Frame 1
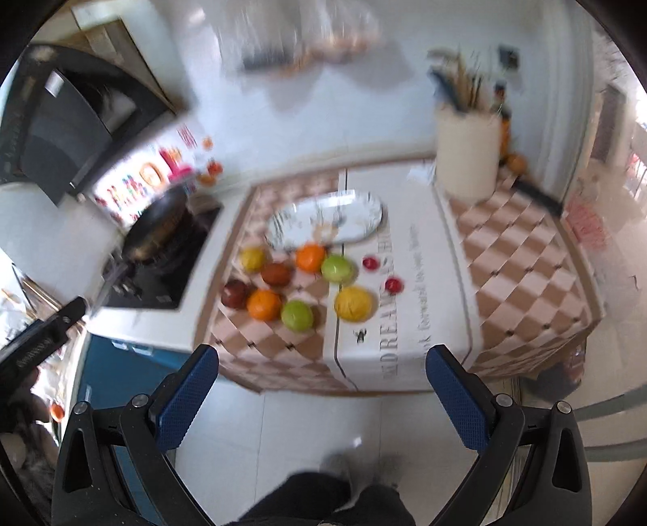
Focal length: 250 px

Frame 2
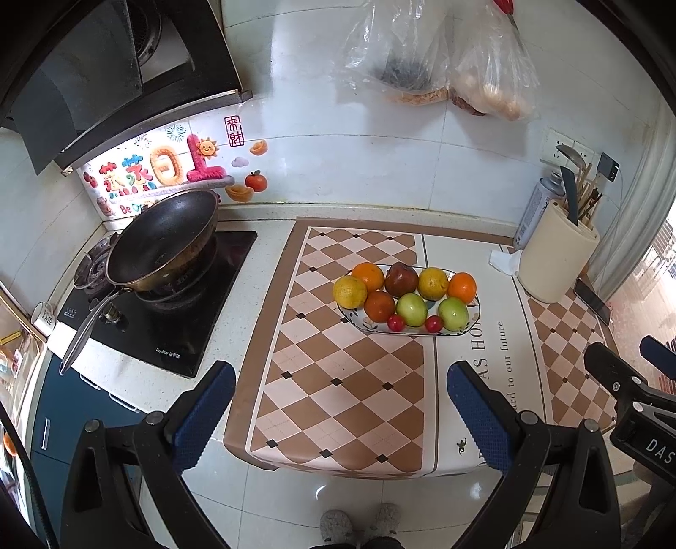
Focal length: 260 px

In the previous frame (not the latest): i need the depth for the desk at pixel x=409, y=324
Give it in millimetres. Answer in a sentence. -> It's about 391 mm away.
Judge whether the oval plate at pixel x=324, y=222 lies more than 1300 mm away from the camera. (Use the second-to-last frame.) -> No.
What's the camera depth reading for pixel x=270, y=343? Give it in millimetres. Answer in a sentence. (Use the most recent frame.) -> The camera is 449 mm from pixel x=270, y=343.
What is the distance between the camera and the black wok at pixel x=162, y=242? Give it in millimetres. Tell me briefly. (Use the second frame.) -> Estimated at 540 mm.
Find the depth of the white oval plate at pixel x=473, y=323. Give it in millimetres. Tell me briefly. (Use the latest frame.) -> Around 429 mm.
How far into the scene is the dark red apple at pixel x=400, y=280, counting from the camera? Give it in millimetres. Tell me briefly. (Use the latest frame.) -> 453 mm.
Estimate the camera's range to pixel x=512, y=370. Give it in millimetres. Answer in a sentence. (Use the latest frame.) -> It's 386 mm away.
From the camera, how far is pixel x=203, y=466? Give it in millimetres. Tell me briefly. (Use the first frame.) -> Around 1009 mm.
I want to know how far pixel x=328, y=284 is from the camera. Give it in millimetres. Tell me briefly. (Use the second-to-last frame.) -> Somewhere near 484 mm.
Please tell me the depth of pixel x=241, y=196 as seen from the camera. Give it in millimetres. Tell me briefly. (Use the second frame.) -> 648 mm from the camera.
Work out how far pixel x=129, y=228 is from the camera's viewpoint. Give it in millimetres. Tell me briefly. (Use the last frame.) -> About 490 mm.
